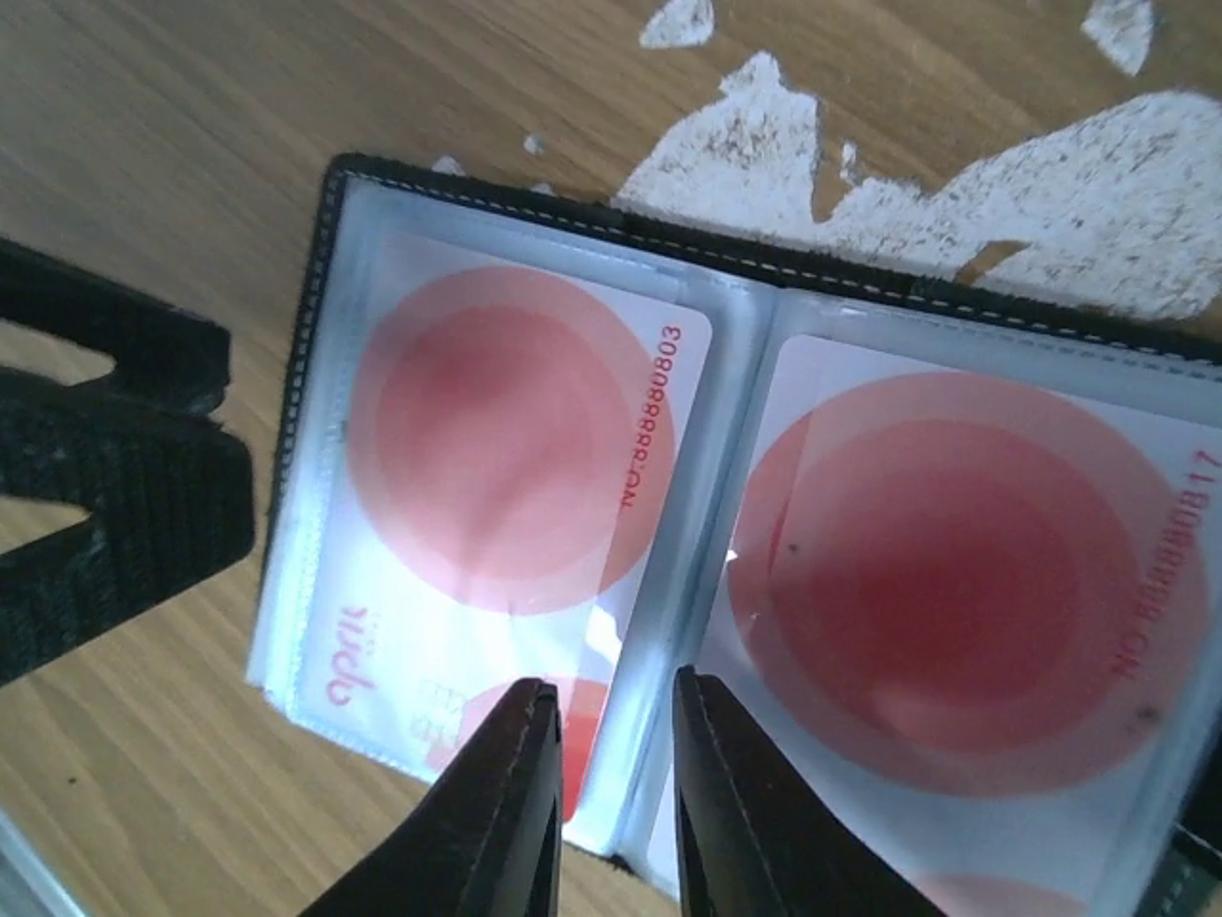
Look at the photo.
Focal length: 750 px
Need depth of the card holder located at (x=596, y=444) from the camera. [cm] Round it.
Looks like 11 cm.
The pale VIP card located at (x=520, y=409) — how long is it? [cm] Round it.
Roughly 9 cm.
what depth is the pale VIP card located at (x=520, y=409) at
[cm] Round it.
Approximately 11 cm.
